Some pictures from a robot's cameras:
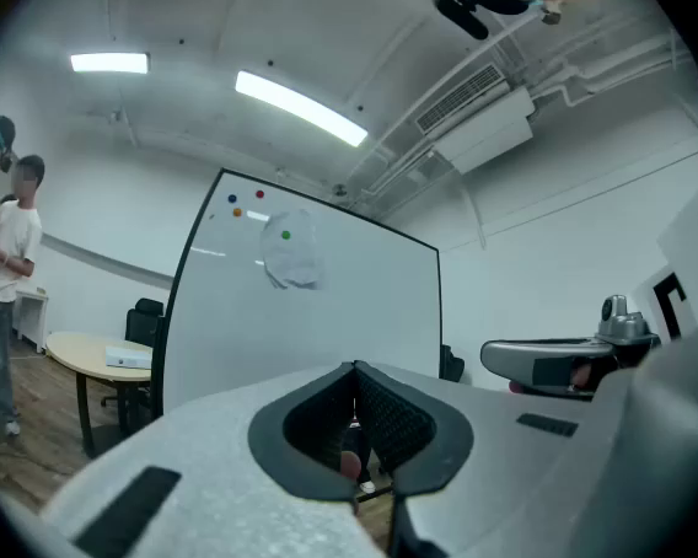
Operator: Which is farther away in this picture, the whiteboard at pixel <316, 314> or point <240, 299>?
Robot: the whiteboard at pixel <316, 314>
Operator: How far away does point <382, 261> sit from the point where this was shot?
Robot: 85.4 centimeters
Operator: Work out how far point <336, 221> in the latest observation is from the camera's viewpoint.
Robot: 77.3 centimeters
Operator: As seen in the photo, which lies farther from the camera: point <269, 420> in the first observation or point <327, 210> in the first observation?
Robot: point <327, 210> in the first observation
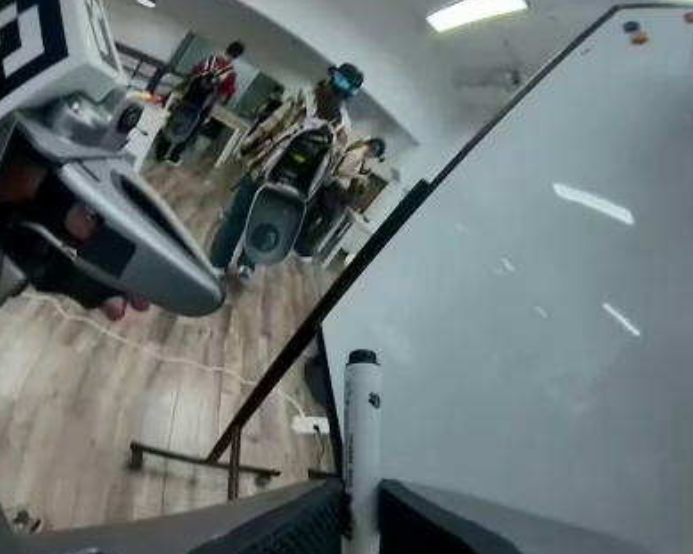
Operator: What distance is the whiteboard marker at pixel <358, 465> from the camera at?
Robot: 9.1 centimeters
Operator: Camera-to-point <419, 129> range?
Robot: 376.8 centimeters
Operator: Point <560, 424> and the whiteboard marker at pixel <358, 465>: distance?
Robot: 14.7 centimeters
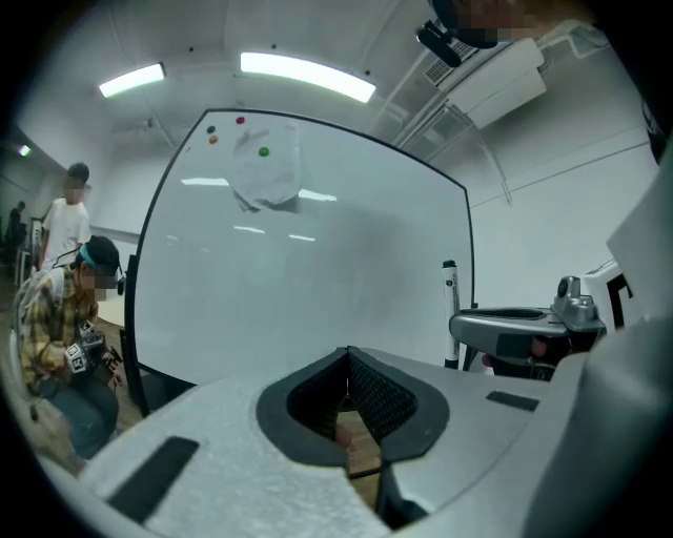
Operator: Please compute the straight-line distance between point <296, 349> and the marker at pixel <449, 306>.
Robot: 35.9 centimeters
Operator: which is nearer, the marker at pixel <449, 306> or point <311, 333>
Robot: the marker at pixel <449, 306>
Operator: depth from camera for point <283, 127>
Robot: 39.4 centimeters
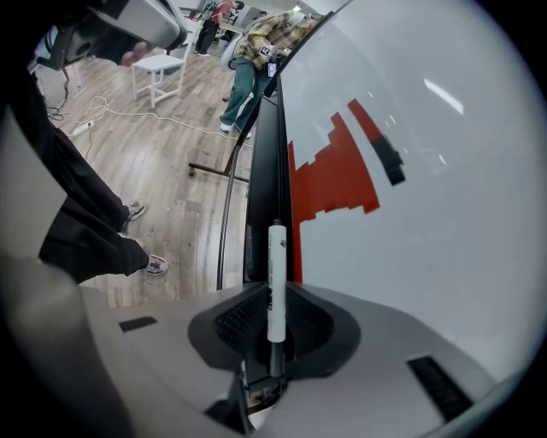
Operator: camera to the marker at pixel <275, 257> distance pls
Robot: 10.8 centimeters
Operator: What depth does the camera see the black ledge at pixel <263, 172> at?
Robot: 14.8 centimeters
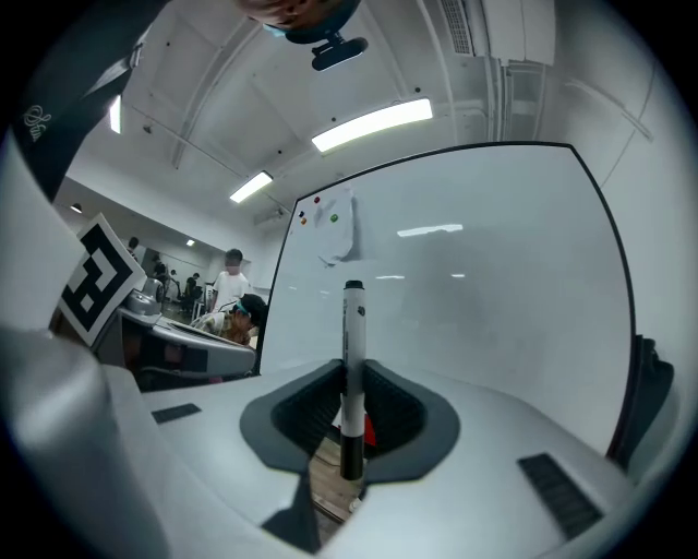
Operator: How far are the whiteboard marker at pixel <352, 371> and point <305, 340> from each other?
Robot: 46.6 centimeters
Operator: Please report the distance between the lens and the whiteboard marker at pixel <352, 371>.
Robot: 10.5 centimeters
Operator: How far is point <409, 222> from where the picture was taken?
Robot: 43.1 centimeters
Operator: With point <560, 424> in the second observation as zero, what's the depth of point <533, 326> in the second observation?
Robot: 5.7 centimeters
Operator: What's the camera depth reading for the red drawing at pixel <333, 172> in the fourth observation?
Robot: 10.3 centimeters
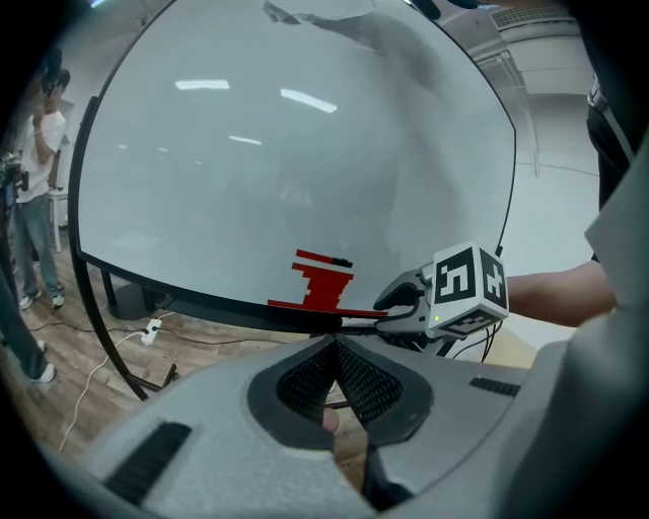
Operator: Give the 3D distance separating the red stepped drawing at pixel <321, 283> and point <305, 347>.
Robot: 16.3 centimeters
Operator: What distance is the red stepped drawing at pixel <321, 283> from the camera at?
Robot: 24.8 centimeters
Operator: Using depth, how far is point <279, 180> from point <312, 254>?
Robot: 11.4 centimeters
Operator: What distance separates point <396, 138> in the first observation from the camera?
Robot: 181.8 centimeters
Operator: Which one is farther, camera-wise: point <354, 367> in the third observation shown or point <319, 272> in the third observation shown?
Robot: point <319, 272> in the third observation shown
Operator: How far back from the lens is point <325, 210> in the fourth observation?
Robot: 10.6 centimeters
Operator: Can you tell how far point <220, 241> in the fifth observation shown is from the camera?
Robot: 327.5 centimeters
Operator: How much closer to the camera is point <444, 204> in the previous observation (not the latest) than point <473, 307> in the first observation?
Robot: 116.2 centimeters
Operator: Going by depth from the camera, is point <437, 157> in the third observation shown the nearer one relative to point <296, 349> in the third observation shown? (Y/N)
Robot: N
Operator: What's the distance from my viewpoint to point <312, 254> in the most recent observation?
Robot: 22.7 centimeters
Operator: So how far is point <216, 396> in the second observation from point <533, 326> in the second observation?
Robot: 131.7 centimeters
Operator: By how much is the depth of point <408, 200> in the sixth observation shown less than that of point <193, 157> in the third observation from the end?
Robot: 67.5 centimeters
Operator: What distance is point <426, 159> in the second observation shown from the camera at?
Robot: 392.5 centimeters
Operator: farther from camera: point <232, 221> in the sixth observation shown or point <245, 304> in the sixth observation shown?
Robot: point <245, 304> in the sixth observation shown
